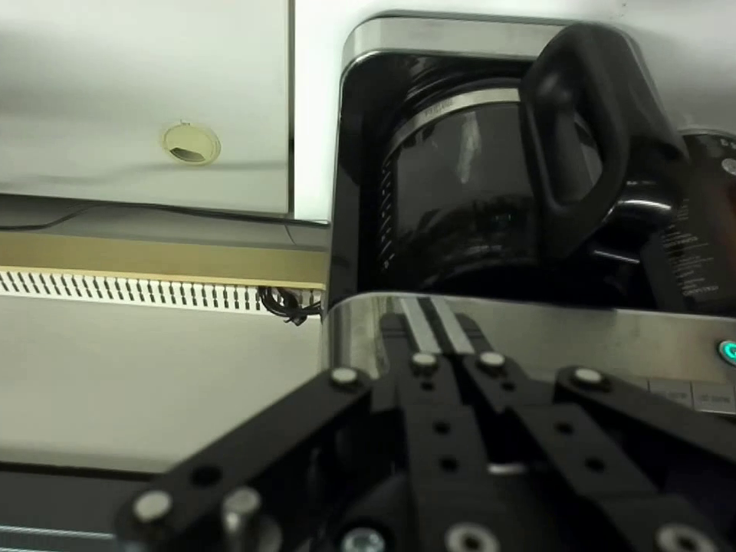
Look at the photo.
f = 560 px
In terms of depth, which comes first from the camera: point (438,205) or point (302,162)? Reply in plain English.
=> Looks like point (438,205).
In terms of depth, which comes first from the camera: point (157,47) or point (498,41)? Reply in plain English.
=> Looks like point (498,41).
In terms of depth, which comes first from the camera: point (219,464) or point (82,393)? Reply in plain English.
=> Looks like point (219,464).
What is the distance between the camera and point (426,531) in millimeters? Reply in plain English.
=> Roughly 75 millimetres.
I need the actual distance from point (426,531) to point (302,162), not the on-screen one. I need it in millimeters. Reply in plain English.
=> 460 millimetres or so.
